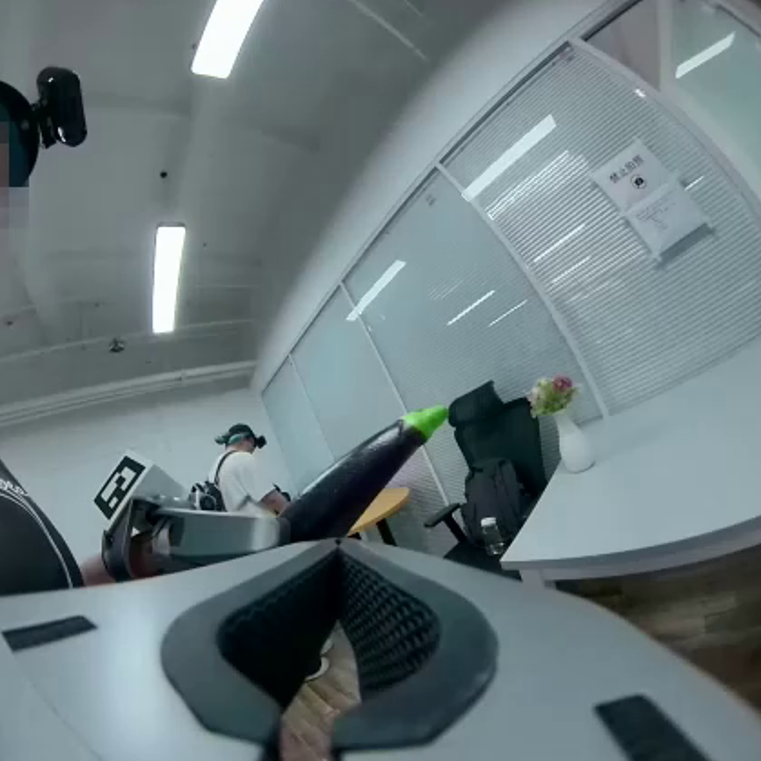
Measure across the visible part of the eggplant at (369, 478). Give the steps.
Physical size ≈ 3.1 cm
Edges: (348, 455), (381, 491)
Apparent size = √((381 − 348)² + (491 − 455)²) = 49 px
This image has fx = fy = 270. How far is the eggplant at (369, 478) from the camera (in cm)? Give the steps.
Distance = focal length × physical size / apparent size = 270 × 3.1 / 49 = 17.1 cm
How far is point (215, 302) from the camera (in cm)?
343.9
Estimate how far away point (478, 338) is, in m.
1.450
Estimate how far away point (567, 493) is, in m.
0.634
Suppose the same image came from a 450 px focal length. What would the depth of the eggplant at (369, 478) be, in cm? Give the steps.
Distance = focal length × physical size / apparent size = 450 × 3.1 / 49 = 28.5 cm
